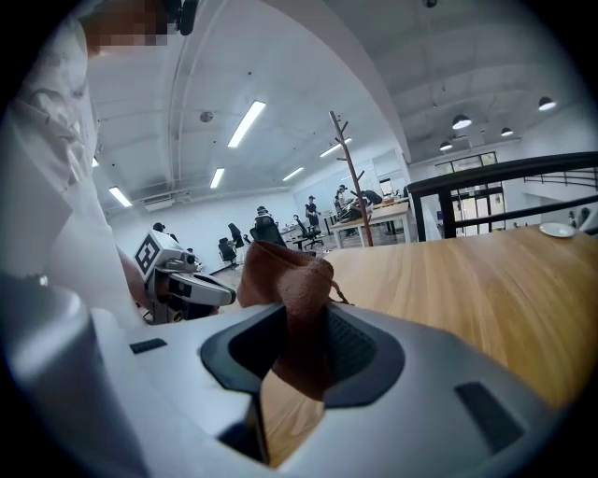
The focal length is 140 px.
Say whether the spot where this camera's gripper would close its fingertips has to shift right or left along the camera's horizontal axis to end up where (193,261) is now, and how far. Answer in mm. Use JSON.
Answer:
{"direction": "left", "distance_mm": 198}

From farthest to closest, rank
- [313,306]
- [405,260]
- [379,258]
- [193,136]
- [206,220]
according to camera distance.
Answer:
1. [206,220]
2. [193,136]
3. [379,258]
4. [405,260]
5. [313,306]

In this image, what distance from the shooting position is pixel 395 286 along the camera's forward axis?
0.33 meters

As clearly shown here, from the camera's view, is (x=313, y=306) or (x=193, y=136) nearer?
(x=313, y=306)

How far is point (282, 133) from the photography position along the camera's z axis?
3677mm

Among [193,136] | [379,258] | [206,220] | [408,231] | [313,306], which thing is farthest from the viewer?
[206,220]

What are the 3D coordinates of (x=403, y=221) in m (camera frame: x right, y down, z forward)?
(1.104, -0.144, 1.344)

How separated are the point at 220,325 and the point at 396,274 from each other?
1.535ft

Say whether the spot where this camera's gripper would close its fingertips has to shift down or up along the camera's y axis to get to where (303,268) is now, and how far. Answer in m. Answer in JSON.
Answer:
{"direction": "up", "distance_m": 0.027}

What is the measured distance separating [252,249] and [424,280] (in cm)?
42.3

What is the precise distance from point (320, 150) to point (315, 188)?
153.1 centimetres

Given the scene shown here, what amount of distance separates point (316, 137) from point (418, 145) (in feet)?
12.49

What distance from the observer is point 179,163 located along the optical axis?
290.7 centimetres

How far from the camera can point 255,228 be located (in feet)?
5.74

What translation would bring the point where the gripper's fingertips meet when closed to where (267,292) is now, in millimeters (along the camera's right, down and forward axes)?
(-22, -5, 3)

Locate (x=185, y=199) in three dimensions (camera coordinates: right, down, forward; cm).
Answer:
(-416.4, -127.1, 410.2)

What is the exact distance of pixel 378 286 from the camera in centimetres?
36.0

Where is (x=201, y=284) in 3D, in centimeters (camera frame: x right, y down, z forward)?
(-15.0, 7.4, 17.7)

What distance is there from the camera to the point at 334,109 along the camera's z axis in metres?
3.04

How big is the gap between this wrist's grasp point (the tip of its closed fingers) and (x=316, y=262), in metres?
0.04

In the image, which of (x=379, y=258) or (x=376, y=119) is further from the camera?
(x=376, y=119)

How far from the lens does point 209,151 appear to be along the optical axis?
324.5cm

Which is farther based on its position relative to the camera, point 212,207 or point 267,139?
point 212,207

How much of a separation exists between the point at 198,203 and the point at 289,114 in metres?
4.31

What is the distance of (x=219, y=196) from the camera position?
5036 millimetres

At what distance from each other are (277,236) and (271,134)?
133.41 inches

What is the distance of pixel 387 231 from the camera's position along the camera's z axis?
11.542 feet
